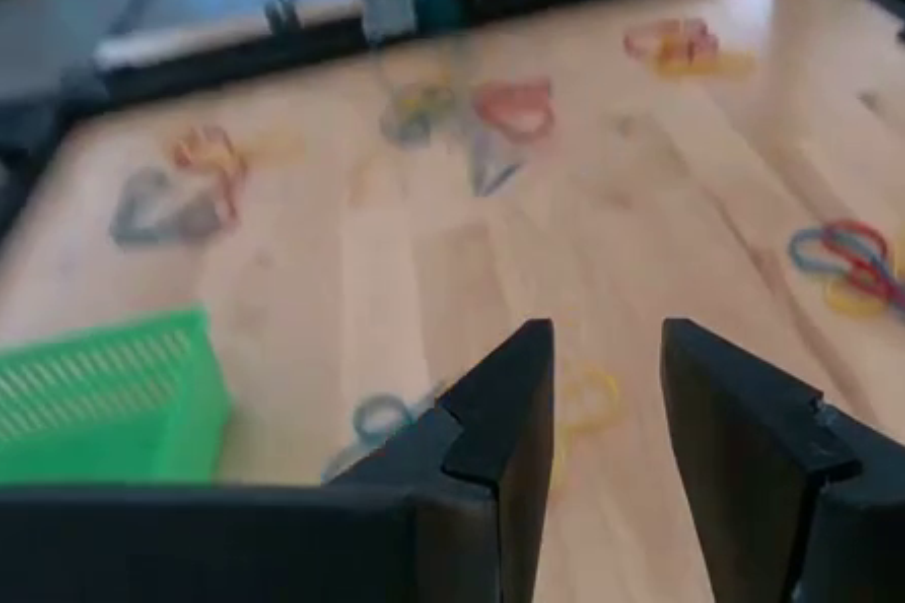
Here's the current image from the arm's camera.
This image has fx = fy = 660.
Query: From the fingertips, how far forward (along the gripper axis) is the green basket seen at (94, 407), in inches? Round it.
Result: 8 inches.
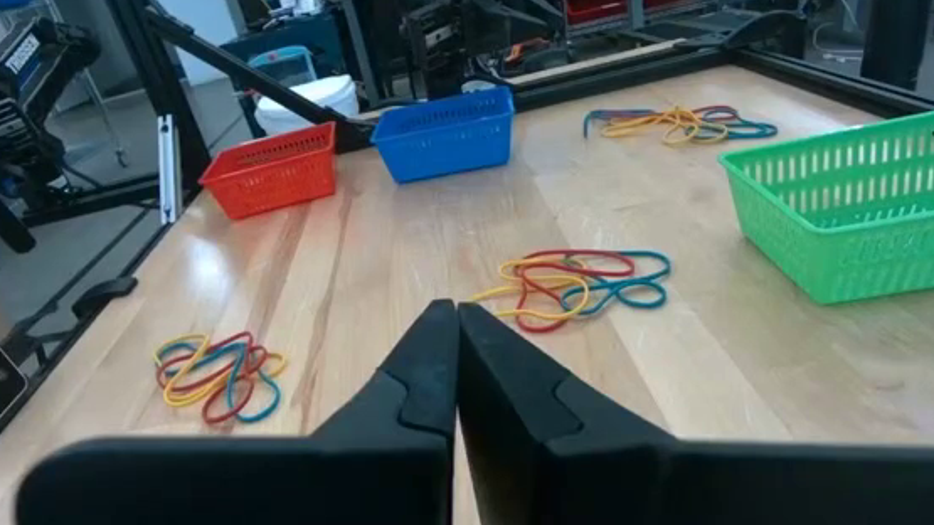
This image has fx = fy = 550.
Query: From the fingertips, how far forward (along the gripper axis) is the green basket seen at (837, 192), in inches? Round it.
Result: 10 inches.
